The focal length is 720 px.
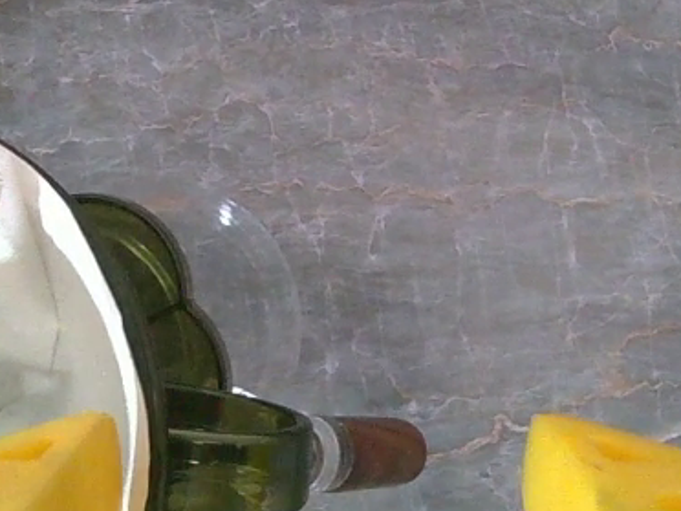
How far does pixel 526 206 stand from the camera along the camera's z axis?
288 millimetres

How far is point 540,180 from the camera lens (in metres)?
0.288

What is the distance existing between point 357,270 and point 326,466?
0.110 meters

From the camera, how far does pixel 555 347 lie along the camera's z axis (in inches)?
11.30

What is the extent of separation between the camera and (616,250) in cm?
28.7

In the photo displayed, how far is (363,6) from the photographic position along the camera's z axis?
290mm

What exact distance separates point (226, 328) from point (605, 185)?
0.162m

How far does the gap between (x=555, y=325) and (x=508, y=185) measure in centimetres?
5.8

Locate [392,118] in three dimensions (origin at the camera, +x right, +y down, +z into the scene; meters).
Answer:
(0.021, -0.056, 0.289)

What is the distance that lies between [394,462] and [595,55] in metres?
0.179

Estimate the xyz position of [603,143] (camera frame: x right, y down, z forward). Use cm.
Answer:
(10.6, -4.5, 28.7)

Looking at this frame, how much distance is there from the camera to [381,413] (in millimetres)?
288

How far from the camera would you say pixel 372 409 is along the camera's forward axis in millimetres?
288

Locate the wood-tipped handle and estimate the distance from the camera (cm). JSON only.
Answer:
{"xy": [381, 453], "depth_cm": 22.6}

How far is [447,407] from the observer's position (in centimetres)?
28.8
